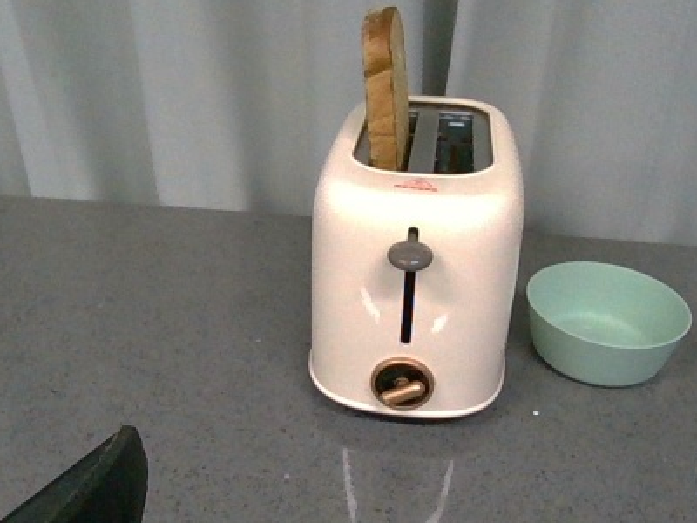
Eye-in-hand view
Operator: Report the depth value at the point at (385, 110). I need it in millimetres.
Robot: 435 millimetres
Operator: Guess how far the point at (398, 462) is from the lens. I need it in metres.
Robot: 0.426 metres
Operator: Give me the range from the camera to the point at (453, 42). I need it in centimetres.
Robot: 62.8 centimetres
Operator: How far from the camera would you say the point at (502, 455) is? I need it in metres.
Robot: 0.432 metres
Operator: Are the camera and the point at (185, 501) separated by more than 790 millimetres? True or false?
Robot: false
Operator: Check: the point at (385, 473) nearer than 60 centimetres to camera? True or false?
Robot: true
